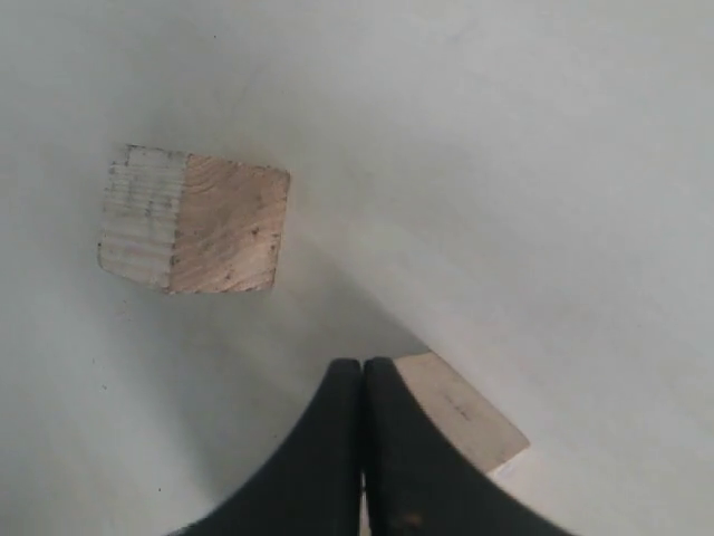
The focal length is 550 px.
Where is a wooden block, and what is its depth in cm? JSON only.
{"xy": [192, 222], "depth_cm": 19.4}
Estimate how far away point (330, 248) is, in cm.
21.1
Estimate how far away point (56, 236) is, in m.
0.360
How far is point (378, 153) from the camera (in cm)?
19.9
